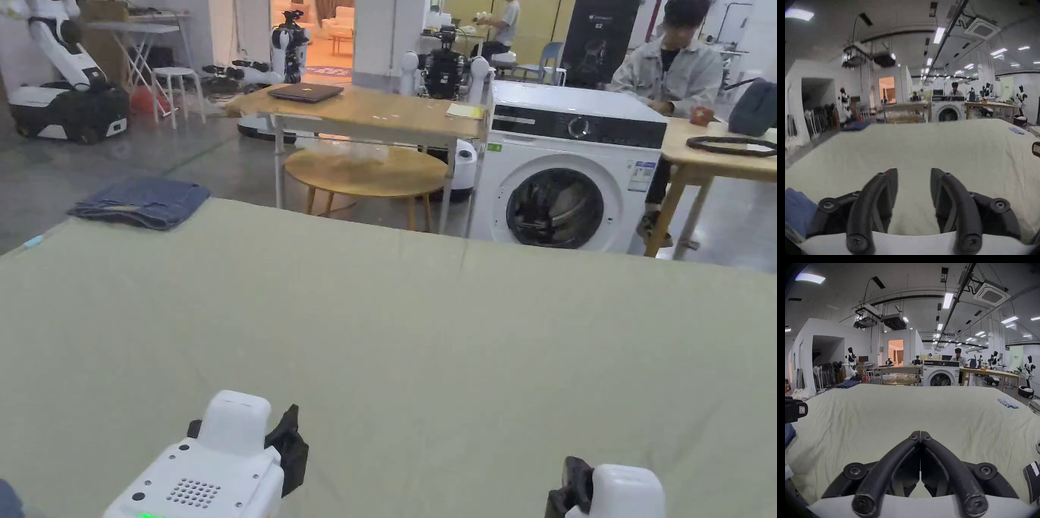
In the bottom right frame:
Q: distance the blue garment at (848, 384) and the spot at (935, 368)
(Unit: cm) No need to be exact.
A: Approximately 125 cm.
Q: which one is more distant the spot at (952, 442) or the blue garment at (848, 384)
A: The blue garment at (848, 384).
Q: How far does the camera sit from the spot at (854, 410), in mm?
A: Approximately 503 mm.
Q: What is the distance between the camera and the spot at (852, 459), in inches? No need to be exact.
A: Approximately 8 in.
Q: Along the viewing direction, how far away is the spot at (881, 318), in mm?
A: Approximately 4348 mm.
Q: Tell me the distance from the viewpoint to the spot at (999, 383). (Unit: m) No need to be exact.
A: Approximately 3.16 m.
